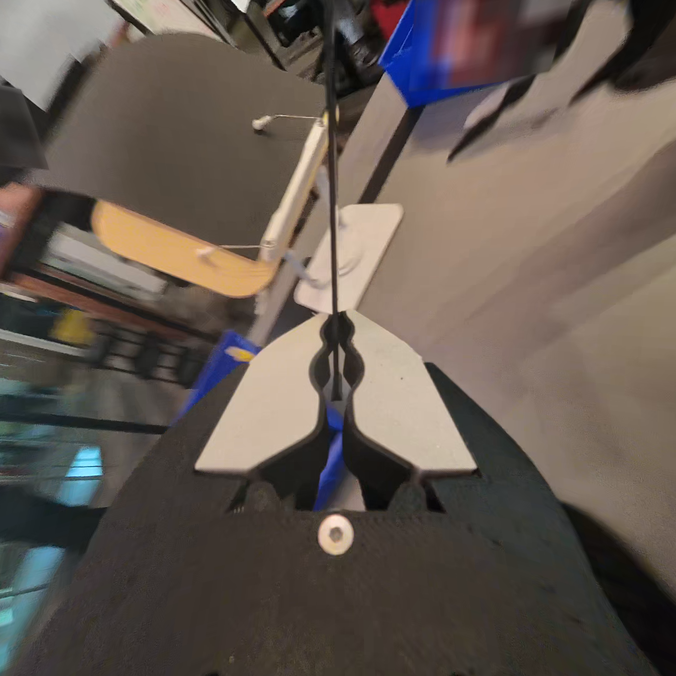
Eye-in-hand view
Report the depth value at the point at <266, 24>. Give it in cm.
377 centimetres.
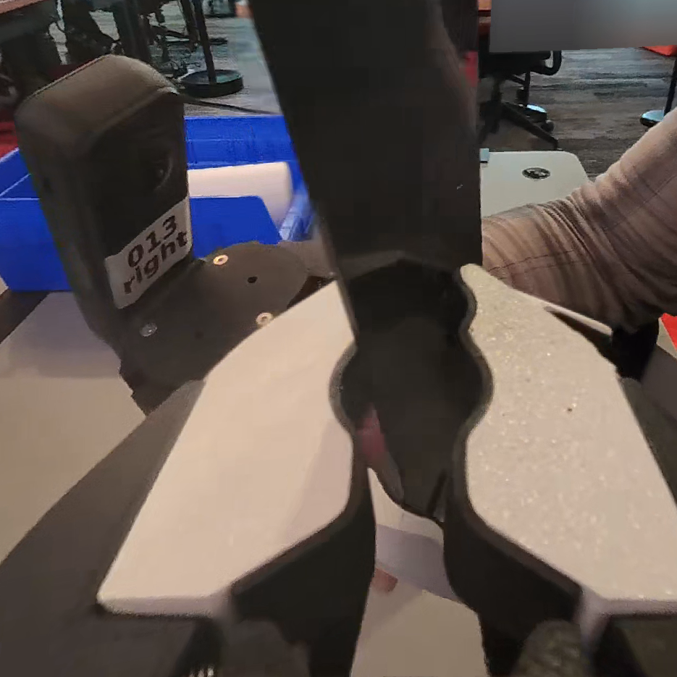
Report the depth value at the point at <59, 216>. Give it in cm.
18 centimetres.
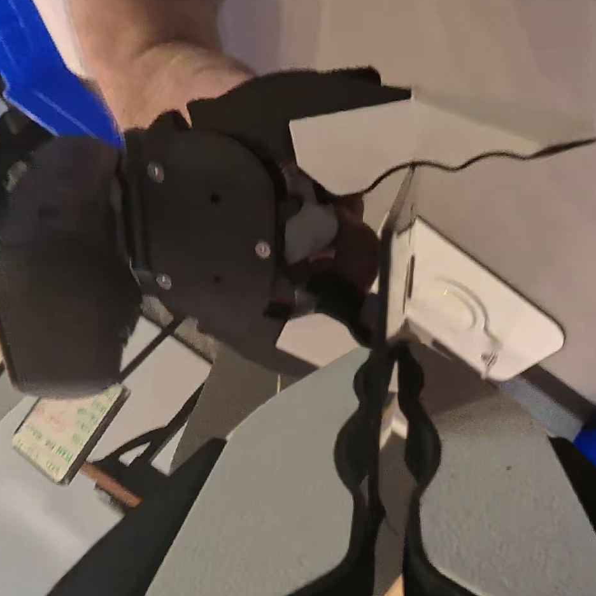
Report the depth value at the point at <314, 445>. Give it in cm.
9 centimetres.
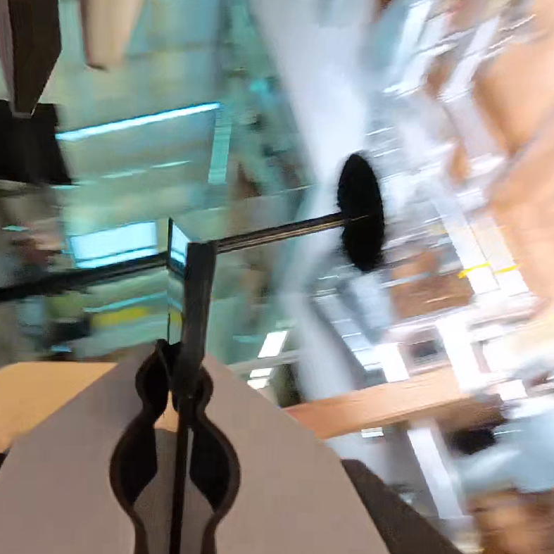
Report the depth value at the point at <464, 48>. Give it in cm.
340 centimetres.
